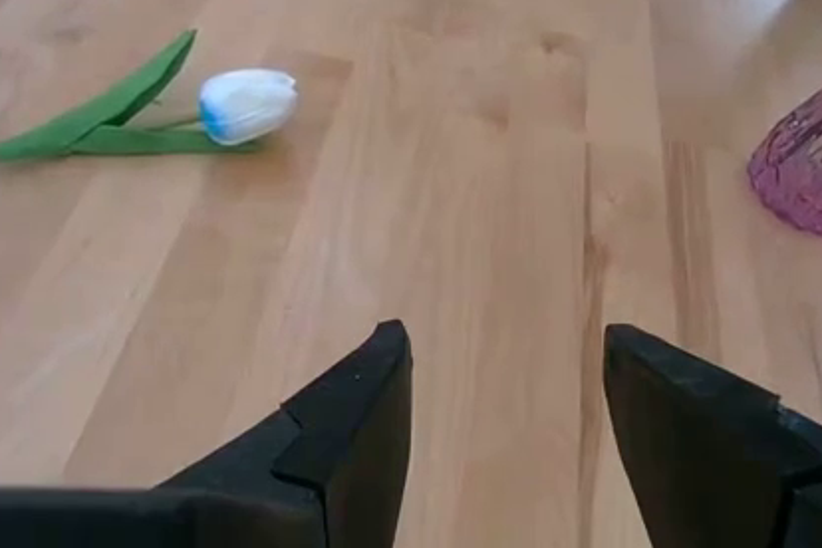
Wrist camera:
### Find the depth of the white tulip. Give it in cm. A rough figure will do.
30

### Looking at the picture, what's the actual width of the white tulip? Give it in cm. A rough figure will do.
4

